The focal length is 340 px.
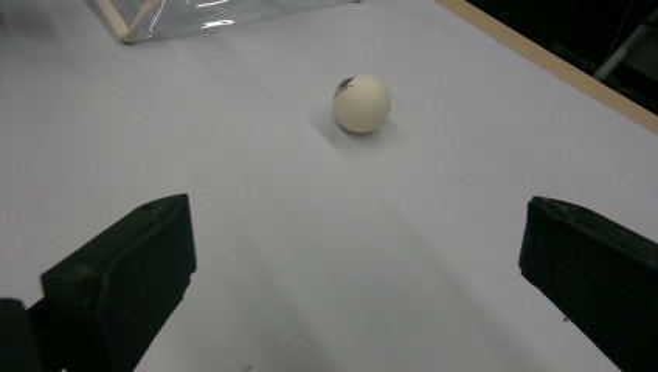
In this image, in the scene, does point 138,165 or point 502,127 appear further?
point 502,127

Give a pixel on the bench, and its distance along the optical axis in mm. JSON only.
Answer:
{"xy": [256, 233], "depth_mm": 182}

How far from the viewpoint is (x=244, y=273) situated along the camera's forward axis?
16.7 centimetres

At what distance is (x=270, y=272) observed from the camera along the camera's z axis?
17.0 centimetres

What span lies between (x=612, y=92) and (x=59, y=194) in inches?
20.12

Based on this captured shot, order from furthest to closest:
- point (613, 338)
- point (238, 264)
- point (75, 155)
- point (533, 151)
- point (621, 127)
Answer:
point (621, 127) → point (533, 151) → point (75, 155) → point (238, 264) → point (613, 338)

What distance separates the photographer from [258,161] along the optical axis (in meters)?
0.212

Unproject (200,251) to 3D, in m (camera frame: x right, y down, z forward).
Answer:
(-0.065, 0.034, 0.171)

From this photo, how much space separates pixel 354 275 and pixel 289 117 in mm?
123

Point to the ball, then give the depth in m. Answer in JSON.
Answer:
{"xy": [360, 101], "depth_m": 0.216}

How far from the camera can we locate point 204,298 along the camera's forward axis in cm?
15.7

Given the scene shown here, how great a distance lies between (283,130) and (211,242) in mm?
93

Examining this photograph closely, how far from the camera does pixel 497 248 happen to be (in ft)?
0.653

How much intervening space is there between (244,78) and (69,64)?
0.123 m

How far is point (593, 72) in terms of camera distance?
4.788ft

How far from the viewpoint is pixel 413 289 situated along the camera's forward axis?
0.576 feet

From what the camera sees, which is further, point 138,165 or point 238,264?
point 138,165

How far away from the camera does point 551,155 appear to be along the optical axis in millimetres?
259

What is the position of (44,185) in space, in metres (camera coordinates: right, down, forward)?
(-0.153, 0.000, 0.181)
